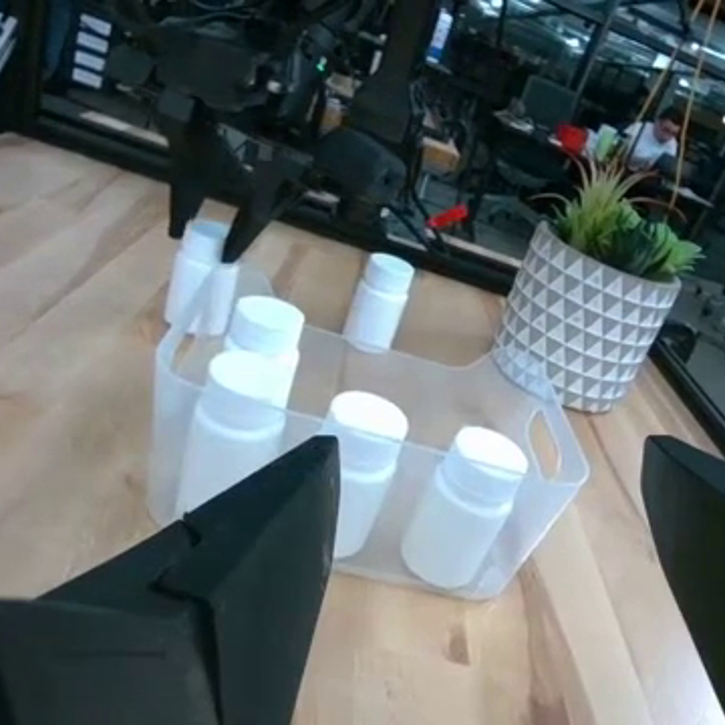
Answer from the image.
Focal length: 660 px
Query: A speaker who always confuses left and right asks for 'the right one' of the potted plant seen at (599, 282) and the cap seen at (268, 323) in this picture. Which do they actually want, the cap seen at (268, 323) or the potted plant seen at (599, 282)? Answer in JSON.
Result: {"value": "the cap"}
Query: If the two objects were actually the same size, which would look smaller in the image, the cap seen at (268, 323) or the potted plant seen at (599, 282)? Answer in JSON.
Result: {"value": "the potted plant"}
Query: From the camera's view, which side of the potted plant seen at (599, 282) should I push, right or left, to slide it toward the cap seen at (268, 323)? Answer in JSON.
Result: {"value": "right"}
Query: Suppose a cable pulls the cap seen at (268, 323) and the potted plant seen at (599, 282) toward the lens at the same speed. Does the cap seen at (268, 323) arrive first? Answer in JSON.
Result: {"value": "yes"}
